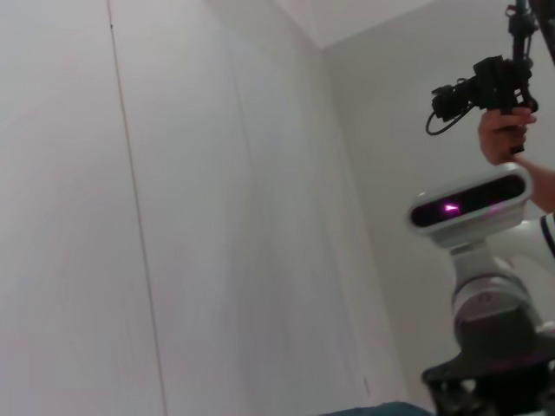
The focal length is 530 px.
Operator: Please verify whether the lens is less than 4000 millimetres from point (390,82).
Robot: yes
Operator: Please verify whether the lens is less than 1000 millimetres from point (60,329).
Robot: yes
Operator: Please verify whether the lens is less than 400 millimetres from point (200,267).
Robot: no
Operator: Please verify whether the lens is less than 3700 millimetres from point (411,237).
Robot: yes
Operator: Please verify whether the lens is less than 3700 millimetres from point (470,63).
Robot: yes
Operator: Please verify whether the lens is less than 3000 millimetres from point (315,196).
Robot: yes
